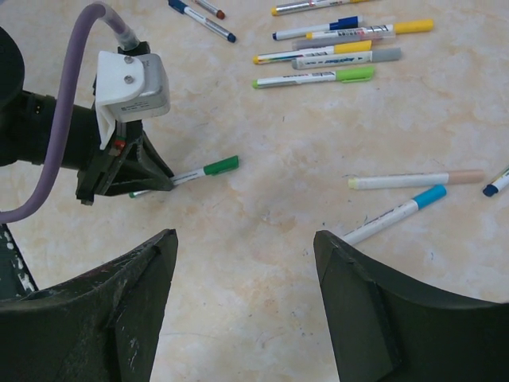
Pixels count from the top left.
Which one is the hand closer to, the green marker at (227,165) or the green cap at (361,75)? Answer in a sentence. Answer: The green marker is nearest.
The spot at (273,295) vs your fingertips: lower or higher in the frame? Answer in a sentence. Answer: The spot at (273,295) is lower in the frame.
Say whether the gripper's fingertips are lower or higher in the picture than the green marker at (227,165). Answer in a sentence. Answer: The gripper's fingertips are lower in the picture.
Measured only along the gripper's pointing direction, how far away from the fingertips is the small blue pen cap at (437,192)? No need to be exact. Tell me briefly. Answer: About 110 millimetres.
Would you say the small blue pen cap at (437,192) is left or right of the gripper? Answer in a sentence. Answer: It's right for the small blue pen cap at (437,192).
